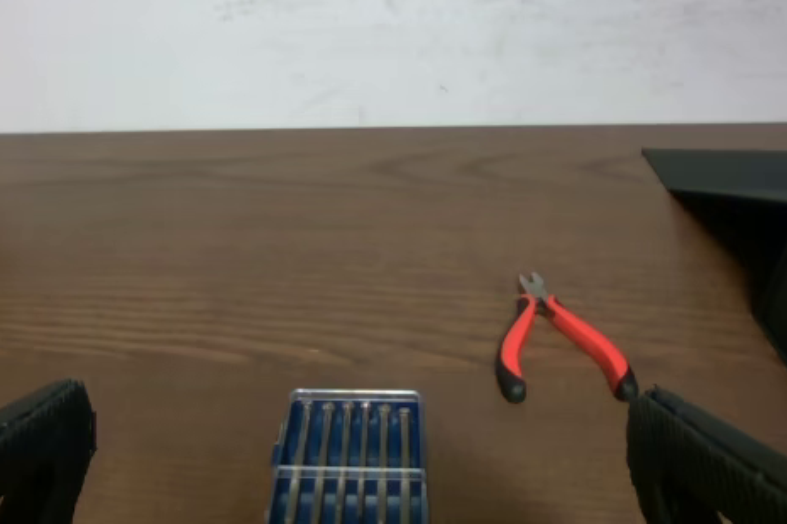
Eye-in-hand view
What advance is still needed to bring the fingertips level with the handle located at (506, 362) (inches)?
6.6 inches from the fingertips.

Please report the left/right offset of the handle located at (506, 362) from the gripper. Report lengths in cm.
Something like 8.0 centimetres right.

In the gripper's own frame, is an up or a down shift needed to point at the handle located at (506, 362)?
It's down in the gripper's frame.

